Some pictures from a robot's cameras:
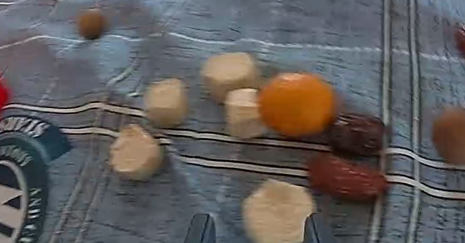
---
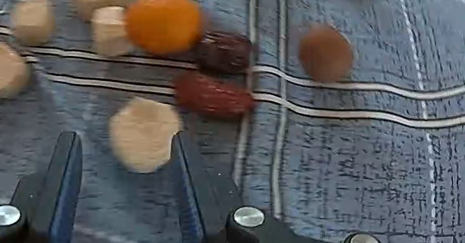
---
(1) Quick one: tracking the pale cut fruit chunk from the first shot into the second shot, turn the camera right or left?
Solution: Left.
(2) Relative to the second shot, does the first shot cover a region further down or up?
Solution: Up.
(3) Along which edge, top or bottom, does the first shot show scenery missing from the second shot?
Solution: Top.
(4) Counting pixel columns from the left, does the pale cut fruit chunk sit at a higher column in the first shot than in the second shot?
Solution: Yes.
